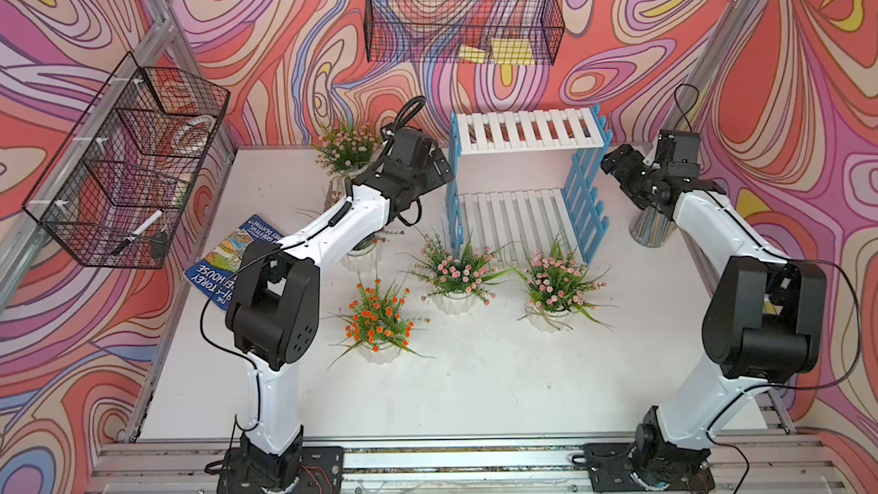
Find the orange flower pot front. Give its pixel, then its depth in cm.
(373, 327), 75.0 cm
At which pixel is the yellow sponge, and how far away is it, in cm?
(502, 54), 85.0 cm
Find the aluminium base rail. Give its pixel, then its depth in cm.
(797, 487), 73.0 cm
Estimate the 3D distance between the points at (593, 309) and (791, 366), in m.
0.326
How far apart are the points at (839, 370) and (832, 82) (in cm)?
47.0
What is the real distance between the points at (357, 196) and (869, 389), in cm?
82.4
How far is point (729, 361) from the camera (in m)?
0.497
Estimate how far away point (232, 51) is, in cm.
104.4
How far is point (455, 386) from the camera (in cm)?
84.0
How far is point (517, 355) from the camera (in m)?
0.878
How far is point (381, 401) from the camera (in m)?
0.830
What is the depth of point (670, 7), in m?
0.984
